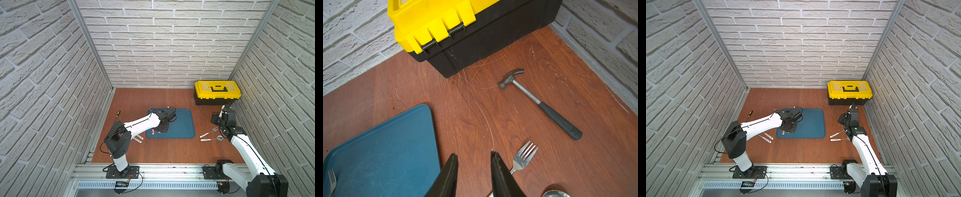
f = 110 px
Laterally, the hammer at (539,102) lies away from the gripper tips by 13.0 cm right.
The approach-axis offset between the TCP and the hammer at (539,102) is 13.5 cm.
